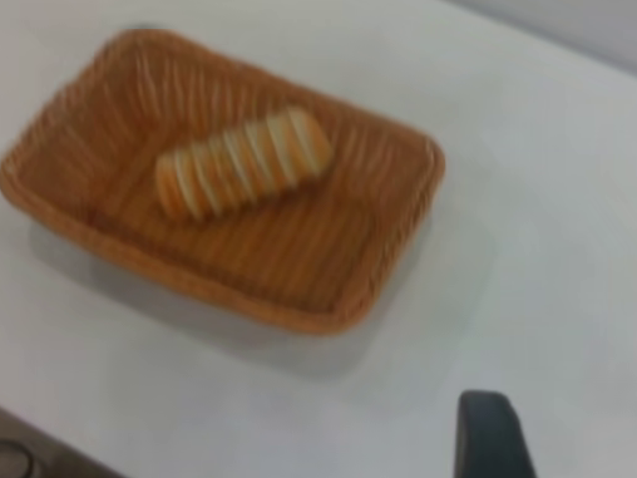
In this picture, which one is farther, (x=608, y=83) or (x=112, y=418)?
(x=608, y=83)

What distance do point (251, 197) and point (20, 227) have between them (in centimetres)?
19.5

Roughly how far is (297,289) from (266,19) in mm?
310

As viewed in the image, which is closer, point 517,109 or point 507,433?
point 507,433

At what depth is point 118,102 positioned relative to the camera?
646 millimetres

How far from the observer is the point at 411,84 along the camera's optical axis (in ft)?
2.424

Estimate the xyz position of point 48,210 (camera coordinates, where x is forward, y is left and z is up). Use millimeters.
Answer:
(546, 190, 20)

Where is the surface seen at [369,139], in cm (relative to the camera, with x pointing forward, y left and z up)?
(61.6, -4.1, 8.0)

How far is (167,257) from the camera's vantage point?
0.622 metres

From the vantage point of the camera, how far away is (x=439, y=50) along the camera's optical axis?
2.500ft

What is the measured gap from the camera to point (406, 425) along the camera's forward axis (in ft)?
1.864

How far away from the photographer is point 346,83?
0.737 m

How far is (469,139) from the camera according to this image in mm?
707

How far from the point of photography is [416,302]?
620mm

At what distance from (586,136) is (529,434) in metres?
0.298

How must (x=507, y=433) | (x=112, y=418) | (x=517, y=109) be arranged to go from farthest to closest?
(x=517, y=109)
(x=112, y=418)
(x=507, y=433)

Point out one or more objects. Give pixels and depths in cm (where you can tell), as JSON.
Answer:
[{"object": "dark cable", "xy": [29, 464]}, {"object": "yellow basket", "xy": [315, 313]}, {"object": "long bread", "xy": [243, 162], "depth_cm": 60.4}]

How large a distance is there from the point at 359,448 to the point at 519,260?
0.701 feet
